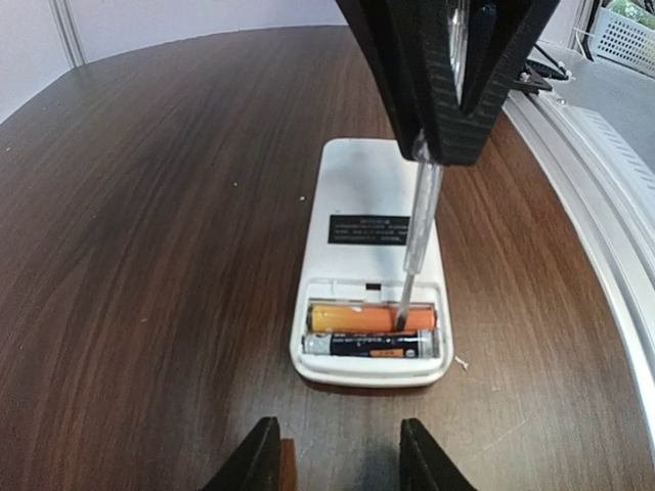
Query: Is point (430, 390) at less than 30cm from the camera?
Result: Yes.
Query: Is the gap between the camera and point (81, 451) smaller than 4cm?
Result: No.
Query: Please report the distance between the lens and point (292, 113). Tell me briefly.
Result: Seen from the camera, point (292, 113) lies at a depth of 24.6cm.
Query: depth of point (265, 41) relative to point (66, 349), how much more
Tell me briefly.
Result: Point (265, 41) is more remote from the camera than point (66, 349) by 28.4cm.
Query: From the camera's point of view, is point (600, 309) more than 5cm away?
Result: Yes.
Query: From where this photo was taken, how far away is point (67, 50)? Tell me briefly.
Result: Relative to the camera, point (67, 50) sits at a depth of 48.2cm.
